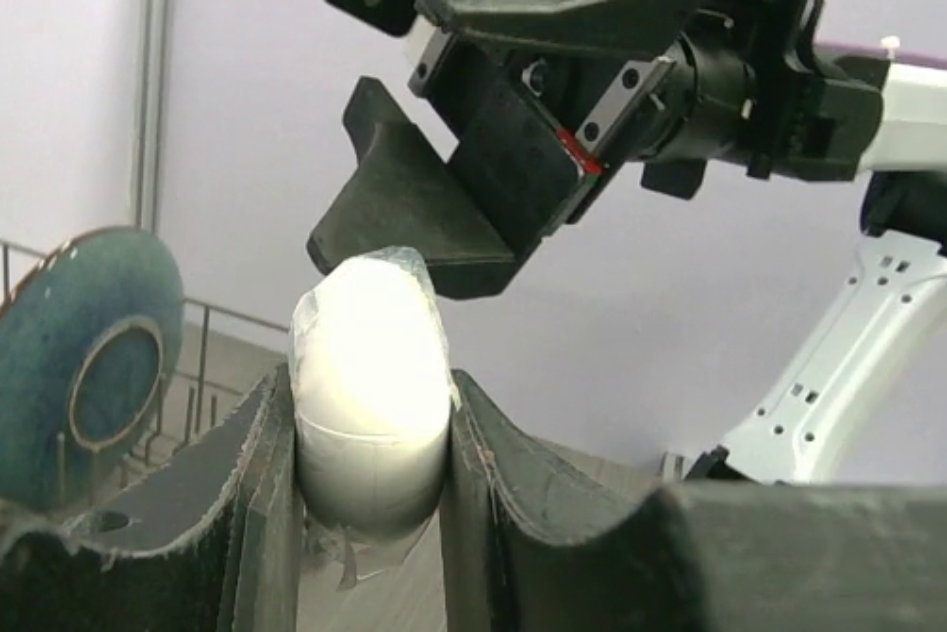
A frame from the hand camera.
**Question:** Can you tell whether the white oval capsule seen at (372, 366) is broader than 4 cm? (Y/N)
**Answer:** N.

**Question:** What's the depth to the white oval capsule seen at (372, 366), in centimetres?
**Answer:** 11 cm.

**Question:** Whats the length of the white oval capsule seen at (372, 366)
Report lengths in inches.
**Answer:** 2 in.

